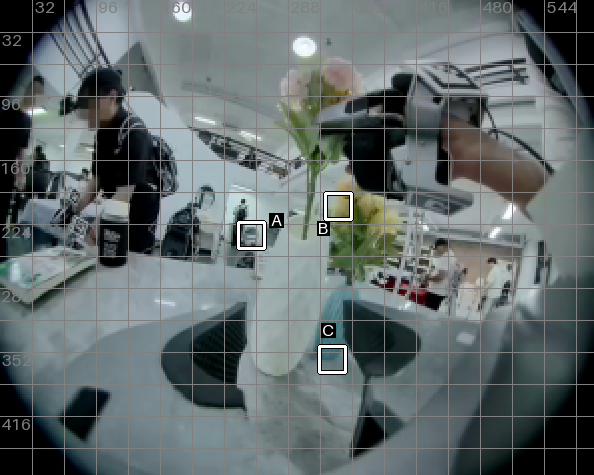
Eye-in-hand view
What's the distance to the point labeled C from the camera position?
17.3 centimetres

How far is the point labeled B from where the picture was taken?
22.3 centimetres

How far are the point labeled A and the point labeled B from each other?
526.2 centimetres

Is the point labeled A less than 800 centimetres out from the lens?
yep

